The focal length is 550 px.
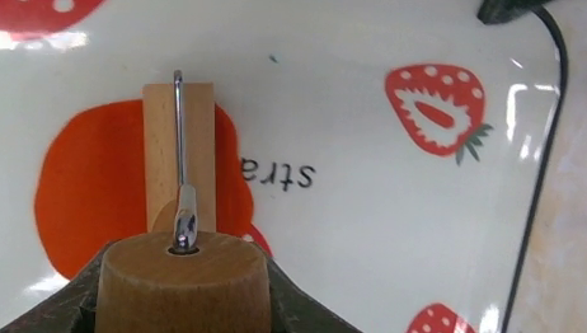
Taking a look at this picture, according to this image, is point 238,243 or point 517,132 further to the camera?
point 517,132

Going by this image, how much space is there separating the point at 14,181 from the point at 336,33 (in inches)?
6.60

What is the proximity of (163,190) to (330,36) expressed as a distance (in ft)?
0.381

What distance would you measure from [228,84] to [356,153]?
7.6cm

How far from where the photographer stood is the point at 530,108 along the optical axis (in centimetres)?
32.2

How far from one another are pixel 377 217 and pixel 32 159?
0.177 meters

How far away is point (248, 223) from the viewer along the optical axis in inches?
10.81

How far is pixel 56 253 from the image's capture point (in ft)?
0.799

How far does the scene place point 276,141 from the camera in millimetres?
273

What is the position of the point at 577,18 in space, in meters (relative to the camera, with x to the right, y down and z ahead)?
(0.149, -0.079, 0.323)

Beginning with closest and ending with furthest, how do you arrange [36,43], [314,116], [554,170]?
[36,43] < [314,116] < [554,170]

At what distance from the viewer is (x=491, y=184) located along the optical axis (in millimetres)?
322

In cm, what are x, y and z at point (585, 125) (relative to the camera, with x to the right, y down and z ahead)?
(16.0, -2.3, 33.7)

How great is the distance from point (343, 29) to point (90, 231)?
15.6 centimetres

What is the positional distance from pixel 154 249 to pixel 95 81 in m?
0.155

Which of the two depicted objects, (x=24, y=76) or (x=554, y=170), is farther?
(x=554, y=170)

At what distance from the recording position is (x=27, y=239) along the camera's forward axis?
0.781 ft

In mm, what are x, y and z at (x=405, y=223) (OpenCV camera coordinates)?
(58, 30, 306)

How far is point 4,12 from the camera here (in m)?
0.221

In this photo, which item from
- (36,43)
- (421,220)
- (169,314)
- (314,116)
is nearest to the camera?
(169,314)

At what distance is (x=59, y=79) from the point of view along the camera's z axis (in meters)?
0.233

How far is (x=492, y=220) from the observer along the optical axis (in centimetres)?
32.6
